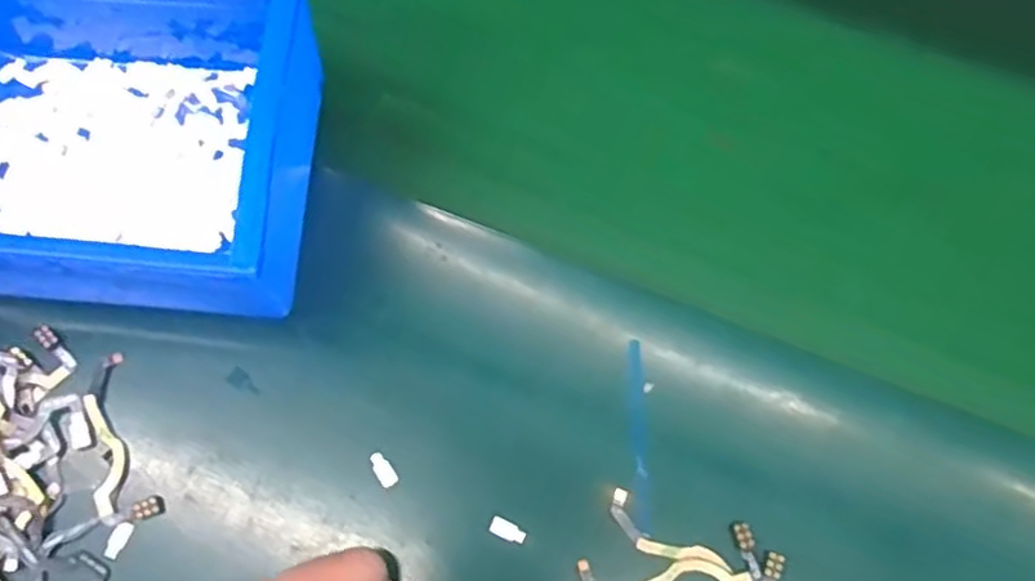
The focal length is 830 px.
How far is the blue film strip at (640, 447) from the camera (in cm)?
25.5
